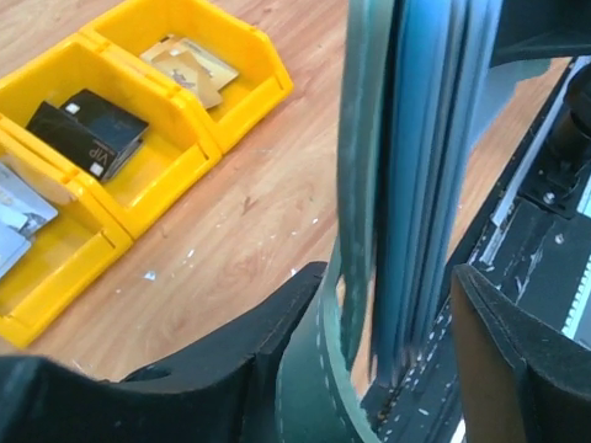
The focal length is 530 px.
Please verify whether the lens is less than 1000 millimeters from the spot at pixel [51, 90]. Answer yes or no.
yes
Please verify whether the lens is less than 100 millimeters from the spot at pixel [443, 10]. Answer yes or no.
yes
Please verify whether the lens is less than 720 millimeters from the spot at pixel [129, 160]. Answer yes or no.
yes
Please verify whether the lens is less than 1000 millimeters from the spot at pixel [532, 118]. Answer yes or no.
yes
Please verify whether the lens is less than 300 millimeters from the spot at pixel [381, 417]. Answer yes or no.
no
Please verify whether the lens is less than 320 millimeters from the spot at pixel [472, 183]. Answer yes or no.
no
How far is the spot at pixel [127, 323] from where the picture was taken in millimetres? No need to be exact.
499
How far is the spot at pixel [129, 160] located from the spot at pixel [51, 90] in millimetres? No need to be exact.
98
